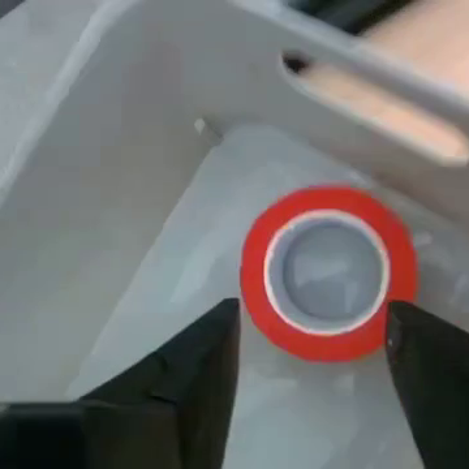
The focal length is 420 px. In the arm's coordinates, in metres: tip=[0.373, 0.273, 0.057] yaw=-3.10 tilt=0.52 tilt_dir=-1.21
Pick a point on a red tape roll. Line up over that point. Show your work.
Red tape roll: at (328, 271)
Going straight down, the gripper lands at: (317, 310)
Offset right in the image: about 0.004 m
Offset up in the image: about 0.013 m
Image right, in the arm's axes = (cos(yaw), sin(yaw)) = (cos(-3.10), sin(-3.10)) = (-0.999, -0.042)
Image up, in the arm's axes = (-sin(yaw), cos(yaw)) = (0.042, -0.999)
Move = offset right * image right + offset up * image up = 0.004 * (-0.999, -0.042) + 0.013 * (0.042, -0.999) = (-0.003, -0.013) m
New position = tip + move = (0.373, 0.273) + (-0.003, -0.013) = (0.370, 0.260) m
Distance to move = sqrt((-0.003)^2 + (-0.013)^2) = 0.013 m
Lined up before moving (within 0.02 m)? 0.013 < 0.02, so yes
